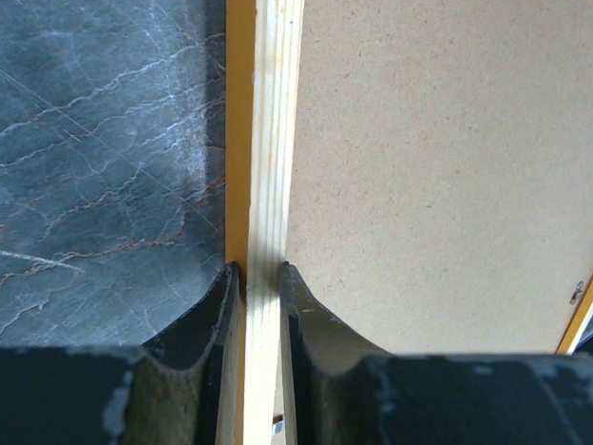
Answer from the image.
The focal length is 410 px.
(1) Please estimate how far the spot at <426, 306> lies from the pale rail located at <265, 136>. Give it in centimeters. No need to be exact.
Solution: 16 cm.
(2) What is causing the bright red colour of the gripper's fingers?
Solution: The gripper's fingers are black, not bright red.
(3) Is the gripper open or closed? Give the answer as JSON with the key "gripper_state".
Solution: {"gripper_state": "partly open, with the fingers on either side of the wooden strip"}
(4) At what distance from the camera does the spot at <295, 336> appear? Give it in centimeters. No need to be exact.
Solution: 9 cm.
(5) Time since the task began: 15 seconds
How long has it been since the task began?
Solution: 15 seconds
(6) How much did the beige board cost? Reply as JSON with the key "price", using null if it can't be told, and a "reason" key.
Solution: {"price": null, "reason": "The price can't be told from the photo."}
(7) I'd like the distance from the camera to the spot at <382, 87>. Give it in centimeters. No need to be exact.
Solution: 15 cm.
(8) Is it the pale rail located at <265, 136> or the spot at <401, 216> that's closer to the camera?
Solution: The pale rail located at <265, 136>.
